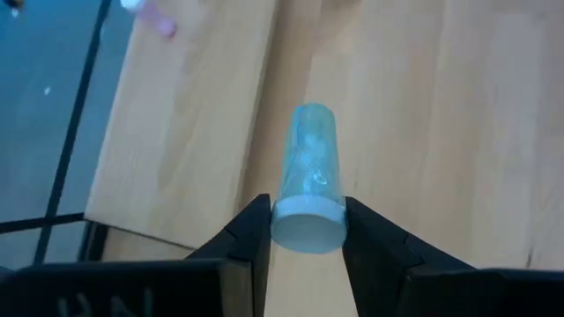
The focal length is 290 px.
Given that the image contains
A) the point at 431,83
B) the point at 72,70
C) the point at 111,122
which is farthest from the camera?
the point at 72,70

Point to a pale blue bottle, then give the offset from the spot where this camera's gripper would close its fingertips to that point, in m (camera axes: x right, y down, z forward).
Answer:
[307,176], offset (-0.003, -0.014, -0.017)

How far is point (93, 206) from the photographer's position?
34.2 cm

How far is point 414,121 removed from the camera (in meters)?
0.305

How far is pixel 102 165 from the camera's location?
0.348 m

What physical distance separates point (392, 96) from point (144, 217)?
12.22 inches

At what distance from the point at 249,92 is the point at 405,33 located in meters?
0.190

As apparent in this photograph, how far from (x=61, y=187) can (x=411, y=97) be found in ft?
6.087

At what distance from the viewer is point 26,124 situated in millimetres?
1708

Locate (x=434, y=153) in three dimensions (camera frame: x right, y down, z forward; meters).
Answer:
(0.155, -0.008, 0.295)

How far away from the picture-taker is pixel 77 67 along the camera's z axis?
1668 millimetres

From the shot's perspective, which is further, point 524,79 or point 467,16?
point 467,16

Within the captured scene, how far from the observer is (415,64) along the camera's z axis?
314mm

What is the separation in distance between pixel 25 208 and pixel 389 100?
206.3 centimetres

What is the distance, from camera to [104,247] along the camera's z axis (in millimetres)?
383

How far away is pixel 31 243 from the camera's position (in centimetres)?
148.0

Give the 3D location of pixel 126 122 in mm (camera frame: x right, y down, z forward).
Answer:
(-194, -47, 348)

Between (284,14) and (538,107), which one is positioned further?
(284,14)
